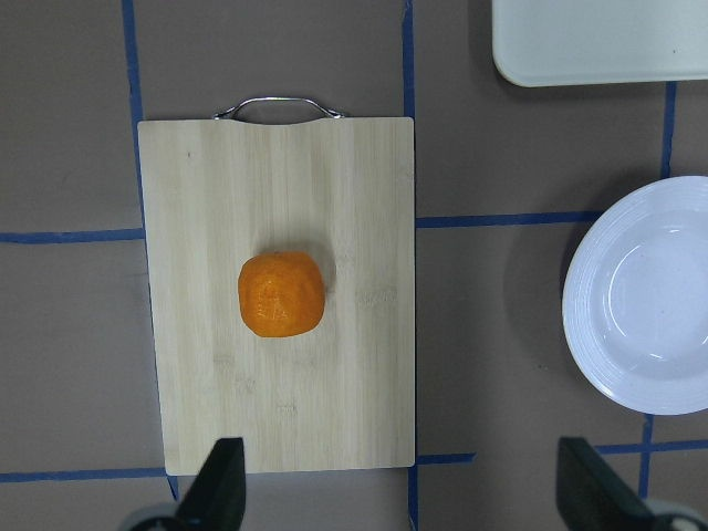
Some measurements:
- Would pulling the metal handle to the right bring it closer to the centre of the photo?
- Yes
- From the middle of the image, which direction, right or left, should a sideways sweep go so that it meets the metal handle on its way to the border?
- Left
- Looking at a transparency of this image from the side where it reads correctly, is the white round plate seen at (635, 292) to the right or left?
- Right
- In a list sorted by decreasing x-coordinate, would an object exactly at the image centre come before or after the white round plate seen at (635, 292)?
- After
